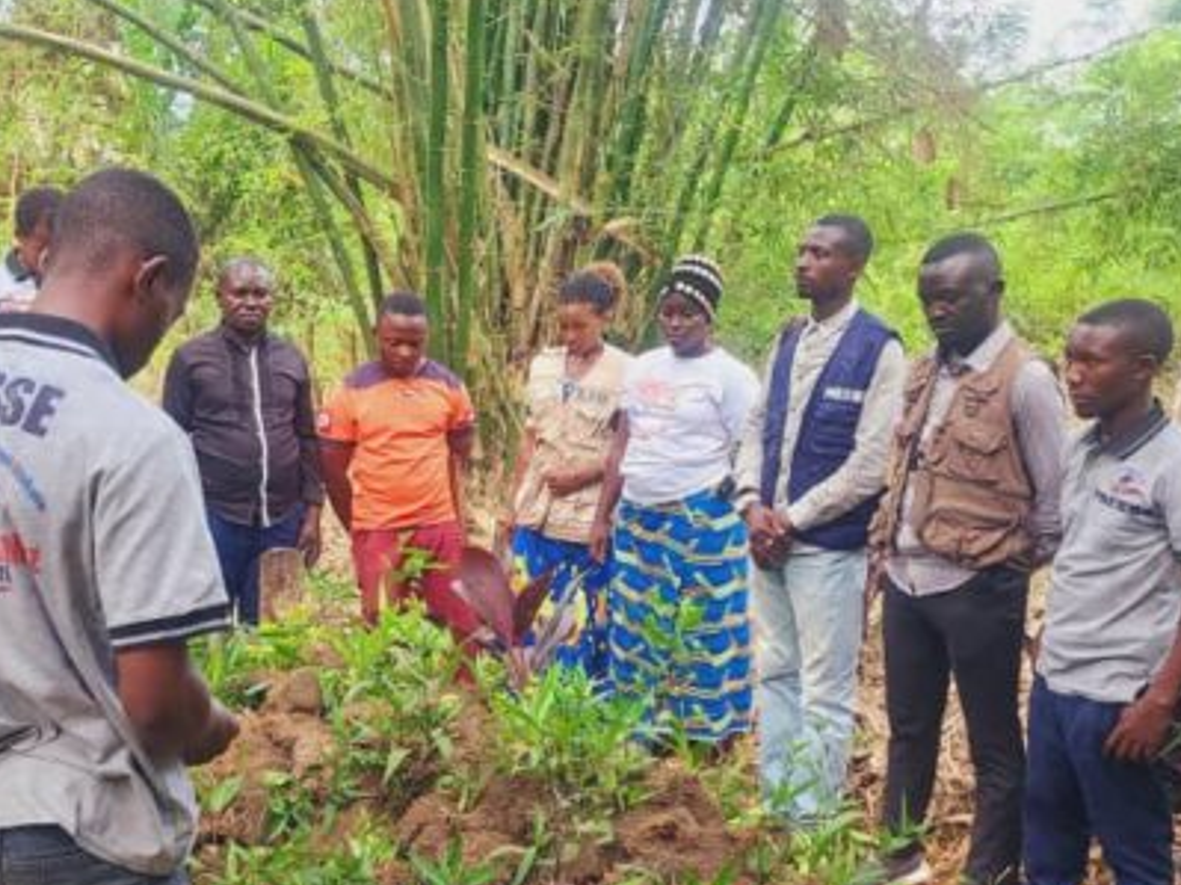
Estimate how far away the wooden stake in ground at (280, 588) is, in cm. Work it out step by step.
Edge pixels: (279, 549), (277, 616)
Physical size ≈ 22.9 cm
Size in pixels = √((279 - 277)² + (616 - 549)²) = 67 px
Focal length ≈ 1380 px
Distance from the camera = focal length × physical size / size in pixels = 1380 × 22.9 / 67 = 471.7 cm
